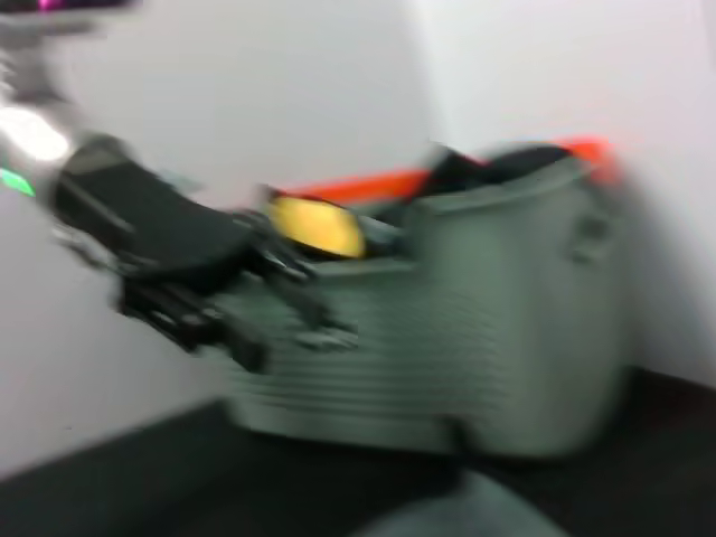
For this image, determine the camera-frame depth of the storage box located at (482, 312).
18.2 inches
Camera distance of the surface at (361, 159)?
31.7 inches
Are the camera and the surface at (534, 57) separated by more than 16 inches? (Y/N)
Y
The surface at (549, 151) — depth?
21.8 inches
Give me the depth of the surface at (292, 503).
19.7 inches
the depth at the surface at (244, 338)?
14.7 inches
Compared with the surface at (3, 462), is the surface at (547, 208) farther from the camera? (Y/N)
N
